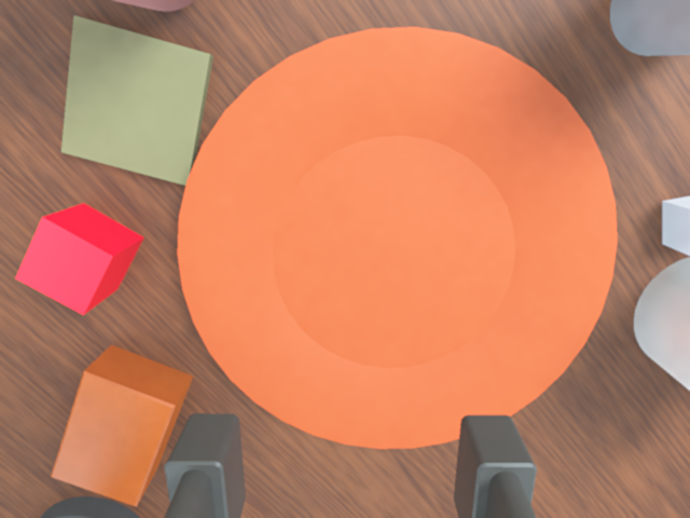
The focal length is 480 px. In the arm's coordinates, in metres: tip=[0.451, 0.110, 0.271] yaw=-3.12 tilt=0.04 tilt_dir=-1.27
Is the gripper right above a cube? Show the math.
Cube: at (79, 257)
Spot straight below the gripper: (352, 247)
Gap right in the image ~ -0.140 m
Gap up in the image ~ 0.004 m
Image right, in the arm's axes = (cos(yaw), sin(yaw)) = (cos(-3.12), sin(-3.12)) = (-1.000, -0.022)
Image up, in the arm's axes = (-sin(yaw), cos(yaw)) = (0.022, -1.000)
Move = gap right * image right + gap up * image up = -0.140 * (-1.000, -0.022) + 0.004 * (0.022, -1.000) = (0.140, -0.001) m
New position = tip + move = (0.451, 0.110) + (0.140, -0.001) = (0.591, 0.109) m
Length of the move = sqrt(0.140**2 + (-0.001)**2) = 0.140 m
Lined up (within 0.02 m)? 0.140 >= 0.02, so no
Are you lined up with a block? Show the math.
Block: at (120, 424)
Spot straight below the gripper: (352, 247)
Gap right in the image ~ -0.135 m
Gap up in the image ~ -0.099 m
Image right, in the arm's axes = (cos(yaw), sin(yaw)) = (cos(-3.12), sin(-3.12)) = (-1.000, -0.022)
Image up, in the arm's axes = (-sin(yaw), cos(yaw)) = (0.022, -1.000)
Move = gap right * image right + gap up * image up = -0.135 * (-1.000, -0.022) + (-0.099) * (0.022, -1.000) = (0.133, 0.102) m
New position = tip + move = (0.451, 0.110) + (0.133, 0.102) = (0.584, 0.212) m
Length of the move = sqrt(0.133**2 + 0.102**2) = 0.168 m
Lined up (within 0.02 m)? 0.168 >= 0.02, so no
